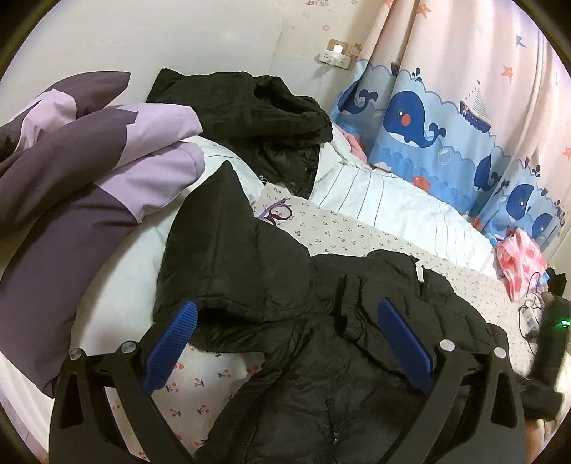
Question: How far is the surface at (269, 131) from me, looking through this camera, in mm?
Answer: 474 millimeters.

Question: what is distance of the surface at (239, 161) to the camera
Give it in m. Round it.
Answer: 0.49 meters.

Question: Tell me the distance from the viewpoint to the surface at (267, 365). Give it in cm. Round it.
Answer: 20 centimeters.

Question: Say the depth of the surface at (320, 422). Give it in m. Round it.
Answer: 0.15 meters.

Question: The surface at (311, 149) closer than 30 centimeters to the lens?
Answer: Nope.

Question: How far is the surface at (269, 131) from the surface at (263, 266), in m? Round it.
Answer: 0.36 meters.

